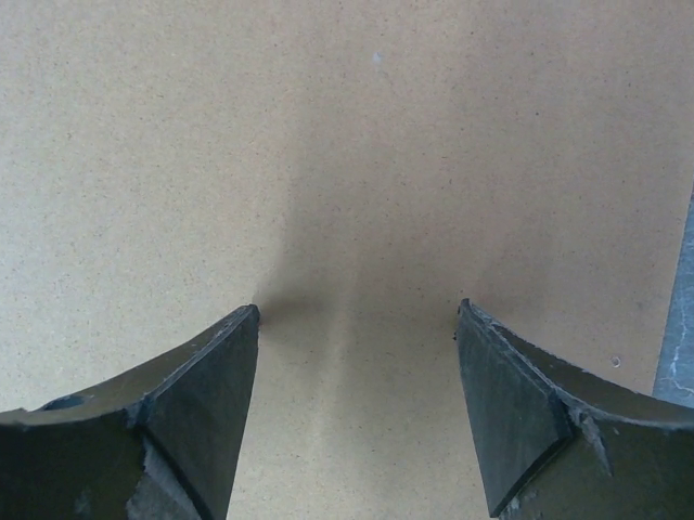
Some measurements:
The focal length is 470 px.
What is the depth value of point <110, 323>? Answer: 170 millimeters from the camera.
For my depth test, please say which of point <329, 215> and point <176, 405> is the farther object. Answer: Point <329, 215> is more distant.
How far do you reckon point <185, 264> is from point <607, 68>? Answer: Roughly 152 millimeters in a straight line.
